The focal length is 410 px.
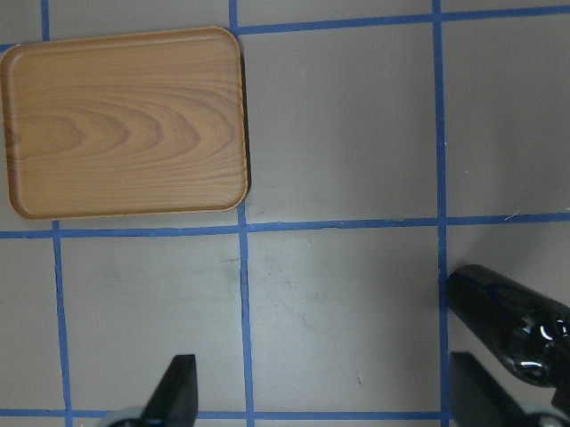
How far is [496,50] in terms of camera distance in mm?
483

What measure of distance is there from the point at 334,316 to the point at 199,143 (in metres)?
0.27

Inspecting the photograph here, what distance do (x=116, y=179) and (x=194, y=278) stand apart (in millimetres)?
161

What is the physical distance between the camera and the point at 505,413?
4.37 inches

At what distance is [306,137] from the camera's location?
0.50 metres

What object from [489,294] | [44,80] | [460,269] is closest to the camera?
[489,294]

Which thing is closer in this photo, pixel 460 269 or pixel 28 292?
pixel 460 269

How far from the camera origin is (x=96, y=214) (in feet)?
1.73

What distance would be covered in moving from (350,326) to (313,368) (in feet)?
0.23

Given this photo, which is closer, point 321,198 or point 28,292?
point 321,198

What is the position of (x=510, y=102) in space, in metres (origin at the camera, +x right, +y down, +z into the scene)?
(0.262, -0.130, 0.485)

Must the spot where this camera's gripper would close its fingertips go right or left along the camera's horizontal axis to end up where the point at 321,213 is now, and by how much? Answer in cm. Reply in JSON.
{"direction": "right", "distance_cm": 2.8}

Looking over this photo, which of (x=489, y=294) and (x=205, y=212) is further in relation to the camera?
(x=205, y=212)

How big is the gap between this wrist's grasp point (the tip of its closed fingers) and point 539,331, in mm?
250

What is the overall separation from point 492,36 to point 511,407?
1.596 feet

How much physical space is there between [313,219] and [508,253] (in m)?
0.24

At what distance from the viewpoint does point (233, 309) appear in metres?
0.52

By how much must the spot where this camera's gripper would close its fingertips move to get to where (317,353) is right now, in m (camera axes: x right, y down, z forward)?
(0.024, 0.118, 0.356)

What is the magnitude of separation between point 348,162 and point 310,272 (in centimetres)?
14.4

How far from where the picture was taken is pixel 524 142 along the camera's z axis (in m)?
0.49

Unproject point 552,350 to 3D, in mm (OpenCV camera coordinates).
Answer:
(202, 106, 315)

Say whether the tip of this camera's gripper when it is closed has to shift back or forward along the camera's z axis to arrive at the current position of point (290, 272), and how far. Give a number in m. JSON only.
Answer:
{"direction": "forward", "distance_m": 0.353}

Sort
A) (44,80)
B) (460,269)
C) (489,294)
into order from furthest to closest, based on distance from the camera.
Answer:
(44,80) > (460,269) > (489,294)

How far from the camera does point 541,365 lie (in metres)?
0.32

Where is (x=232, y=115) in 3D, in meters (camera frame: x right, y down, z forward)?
(-0.070, -0.120, 0.506)

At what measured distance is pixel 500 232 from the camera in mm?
493

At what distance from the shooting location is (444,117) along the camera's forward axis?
19.33 inches
